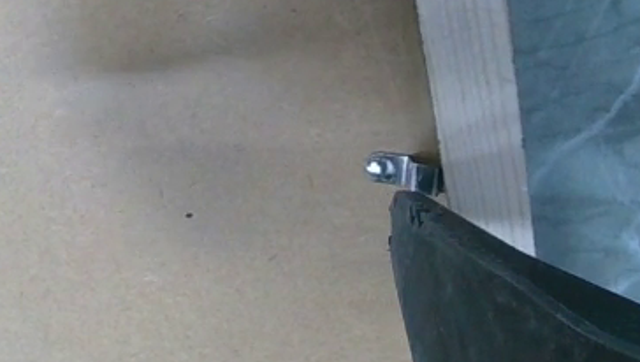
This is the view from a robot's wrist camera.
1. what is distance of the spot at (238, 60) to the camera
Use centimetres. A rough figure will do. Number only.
17
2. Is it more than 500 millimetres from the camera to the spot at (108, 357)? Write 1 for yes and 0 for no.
0
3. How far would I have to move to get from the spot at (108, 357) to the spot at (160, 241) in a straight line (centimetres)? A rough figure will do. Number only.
5
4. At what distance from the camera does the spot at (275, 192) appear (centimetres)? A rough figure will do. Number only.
19
